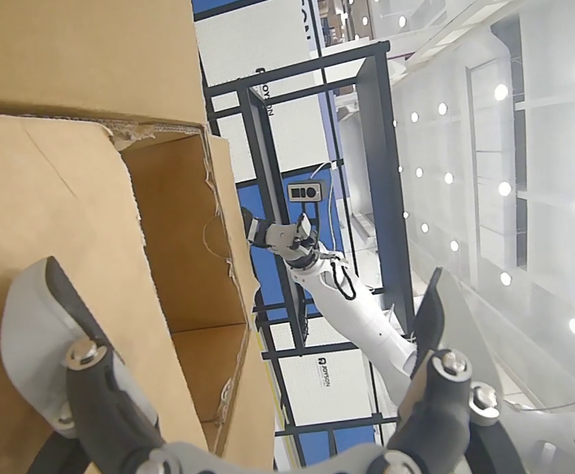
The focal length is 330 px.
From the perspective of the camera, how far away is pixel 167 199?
34.7 cm

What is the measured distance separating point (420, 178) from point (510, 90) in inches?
73.27

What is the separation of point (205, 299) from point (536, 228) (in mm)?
5773

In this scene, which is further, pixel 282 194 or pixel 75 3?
pixel 282 194

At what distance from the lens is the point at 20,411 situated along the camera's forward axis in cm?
8.4

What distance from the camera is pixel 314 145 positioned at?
2.963 metres

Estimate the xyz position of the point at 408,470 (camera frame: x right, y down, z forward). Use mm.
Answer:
(21, 41, 54)

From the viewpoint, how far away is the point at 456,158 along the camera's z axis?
535.5 centimetres

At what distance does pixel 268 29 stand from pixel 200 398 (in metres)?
3.052

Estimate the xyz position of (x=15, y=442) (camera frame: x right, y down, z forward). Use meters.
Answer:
(-0.077, 0.058, 0.081)

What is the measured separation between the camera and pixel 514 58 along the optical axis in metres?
4.498

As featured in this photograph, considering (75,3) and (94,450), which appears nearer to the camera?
(94,450)

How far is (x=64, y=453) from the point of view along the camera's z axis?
0.247 feet

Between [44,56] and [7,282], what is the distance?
0.083 m

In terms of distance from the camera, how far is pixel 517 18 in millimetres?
4394

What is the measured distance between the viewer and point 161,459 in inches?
2.24

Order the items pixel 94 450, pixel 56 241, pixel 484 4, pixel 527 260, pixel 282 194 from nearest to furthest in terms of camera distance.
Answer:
pixel 94 450, pixel 56 241, pixel 282 194, pixel 484 4, pixel 527 260

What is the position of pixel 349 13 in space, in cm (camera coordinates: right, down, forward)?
(96.6, -348.2, 521.3)

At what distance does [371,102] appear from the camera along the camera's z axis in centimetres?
90.0

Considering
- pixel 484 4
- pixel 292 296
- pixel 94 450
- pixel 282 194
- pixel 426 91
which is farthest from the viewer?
pixel 426 91

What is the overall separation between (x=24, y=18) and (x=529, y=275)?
629.3cm

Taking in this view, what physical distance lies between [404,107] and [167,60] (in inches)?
264.66

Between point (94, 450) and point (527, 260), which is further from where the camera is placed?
point (527, 260)
